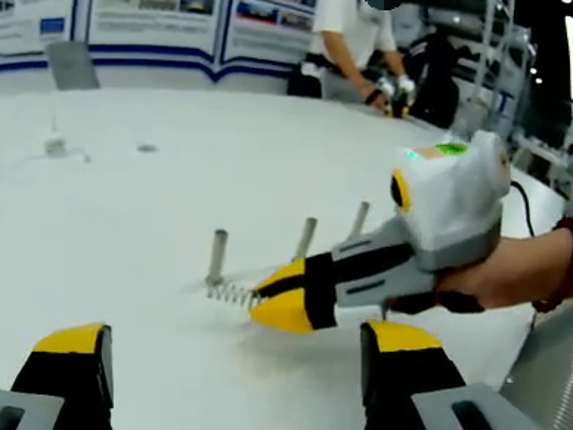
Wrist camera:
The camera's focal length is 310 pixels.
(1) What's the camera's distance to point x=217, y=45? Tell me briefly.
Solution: About 2.052 m.
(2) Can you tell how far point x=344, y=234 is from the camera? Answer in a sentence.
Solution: I'd estimate 0.420 m.
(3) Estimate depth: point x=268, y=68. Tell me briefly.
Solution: Close to 2.408 m.
